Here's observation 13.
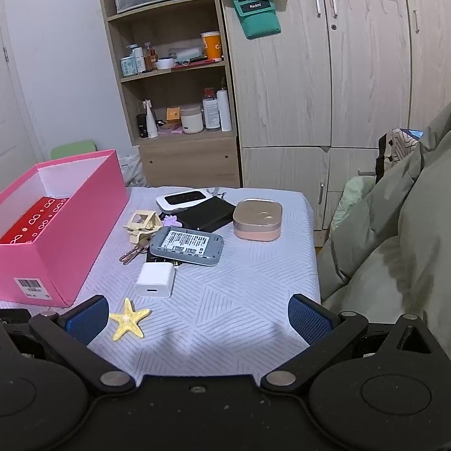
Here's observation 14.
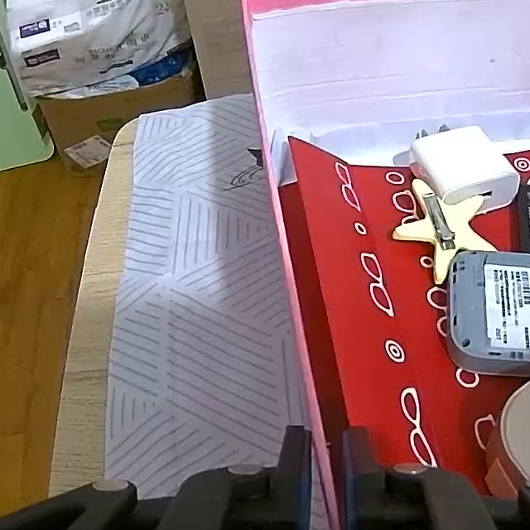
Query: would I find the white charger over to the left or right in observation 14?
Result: Right.
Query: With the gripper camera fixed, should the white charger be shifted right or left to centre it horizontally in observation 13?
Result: Right.
